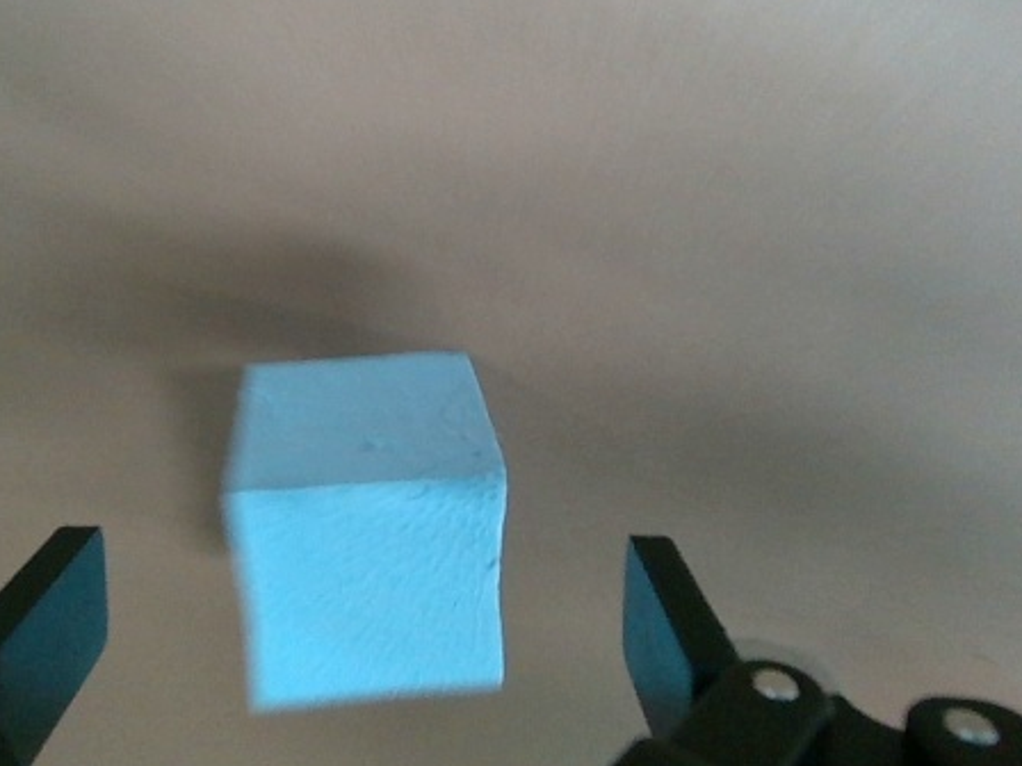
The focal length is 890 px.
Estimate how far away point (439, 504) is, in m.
0.15
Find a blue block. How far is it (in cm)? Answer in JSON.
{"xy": [368, 530], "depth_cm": 15.4}
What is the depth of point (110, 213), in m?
0.21
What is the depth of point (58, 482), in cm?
22.7
